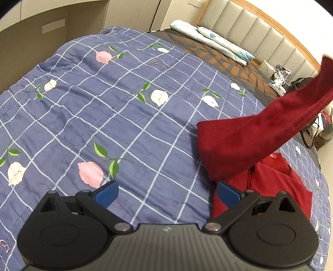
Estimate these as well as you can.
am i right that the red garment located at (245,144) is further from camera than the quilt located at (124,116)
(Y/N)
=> N.
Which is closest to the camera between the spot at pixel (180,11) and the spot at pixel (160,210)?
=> The spot at pixel (160,210).
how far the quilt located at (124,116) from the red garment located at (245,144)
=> 0.240 meters.
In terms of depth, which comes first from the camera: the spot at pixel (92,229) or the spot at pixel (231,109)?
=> The spot at pixel (92,229).
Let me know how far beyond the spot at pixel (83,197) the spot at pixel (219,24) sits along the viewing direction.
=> 1.002 meters.
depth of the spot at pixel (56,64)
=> 0.308 meters.
